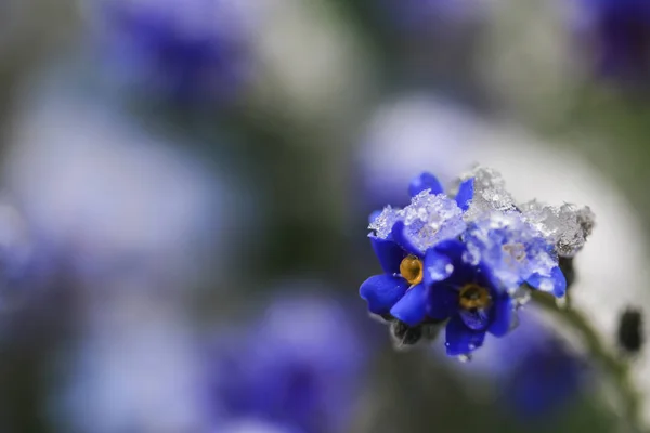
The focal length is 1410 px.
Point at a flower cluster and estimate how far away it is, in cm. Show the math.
Pixel: (468, 257)
Endpoints: (362, 285), (592, 226)
Size in pixels = √((592 - 362)² + (285 - 226)²) = 237 px
Physical size ≈ 1.5 cm
Depth = focal length · physical size / size in pixels = 1410 · 1.5 / 237 = 8.9 cm
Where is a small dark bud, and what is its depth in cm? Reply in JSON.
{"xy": [631, 330], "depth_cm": 11.1}
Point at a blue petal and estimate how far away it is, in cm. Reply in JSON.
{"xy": [382, 292], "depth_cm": 9.3}
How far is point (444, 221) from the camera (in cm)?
9.0
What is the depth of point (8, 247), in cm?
13.8
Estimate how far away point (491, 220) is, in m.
0.09
